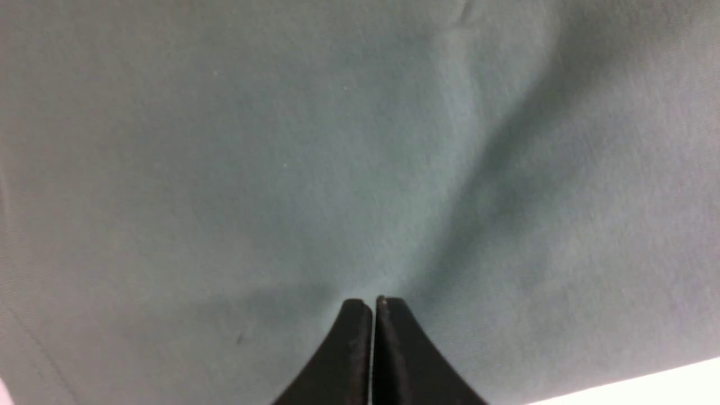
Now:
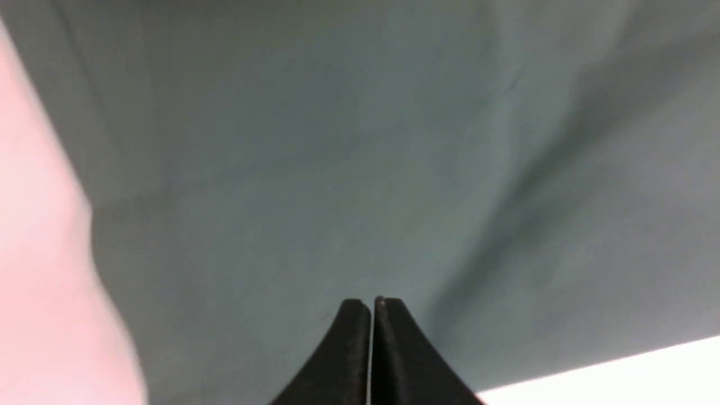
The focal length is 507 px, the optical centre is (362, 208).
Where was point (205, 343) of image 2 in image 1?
[197, 299]
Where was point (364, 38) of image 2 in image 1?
out of view
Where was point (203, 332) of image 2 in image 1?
[193, 285]
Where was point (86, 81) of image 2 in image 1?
out of view
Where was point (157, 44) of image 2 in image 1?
out of view
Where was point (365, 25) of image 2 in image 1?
out of view
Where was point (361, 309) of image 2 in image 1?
on the gripper
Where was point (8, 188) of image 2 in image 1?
out of view
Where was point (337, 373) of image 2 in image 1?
on the gripper
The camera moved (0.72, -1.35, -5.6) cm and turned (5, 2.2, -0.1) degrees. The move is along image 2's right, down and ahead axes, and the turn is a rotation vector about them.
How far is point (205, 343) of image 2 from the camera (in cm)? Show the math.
In image 1: (197, 299)
Lens distortion: small
Without the rotation = (197, 299) rotated by (-5, -2.2, 0.1) degrees = (171, 347)
Disparity in x = 171 - 205 = -34 px
Pixels from centre = 171 - 362 = -191 px
Depth = (focal length * move right - pixels from centre * move ahead) / disparity = (507 * 0.72 - (-191) * (-5.6)) / (-34) = (365.04 - 1069.6) / (-34) = -704.56 / (-34) = 20.7 cm
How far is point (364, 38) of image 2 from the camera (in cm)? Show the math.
In image 1: out of view, so can't triangulate
Depth by eye: about 16.7 cm
